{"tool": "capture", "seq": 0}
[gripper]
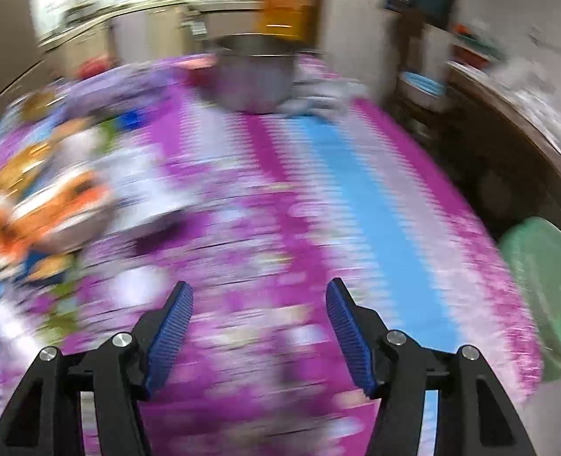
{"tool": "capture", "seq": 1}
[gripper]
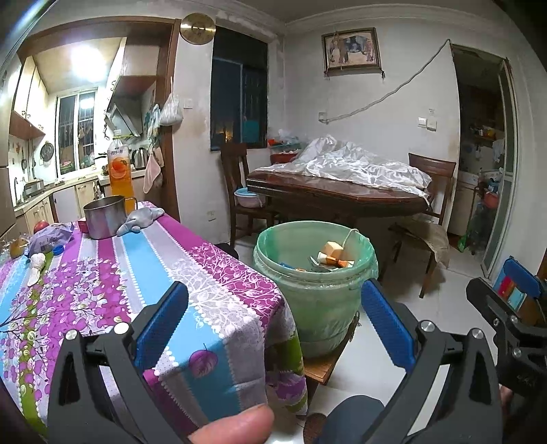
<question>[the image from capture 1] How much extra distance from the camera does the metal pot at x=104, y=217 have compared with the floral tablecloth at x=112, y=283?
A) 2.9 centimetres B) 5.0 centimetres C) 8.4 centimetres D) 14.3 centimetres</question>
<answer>D</answer>
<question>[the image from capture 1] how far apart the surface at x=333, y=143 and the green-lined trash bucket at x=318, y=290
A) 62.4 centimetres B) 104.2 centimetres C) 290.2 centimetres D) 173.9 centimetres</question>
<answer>D</answer>
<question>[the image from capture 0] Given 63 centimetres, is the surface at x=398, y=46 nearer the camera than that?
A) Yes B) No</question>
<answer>B</answer>
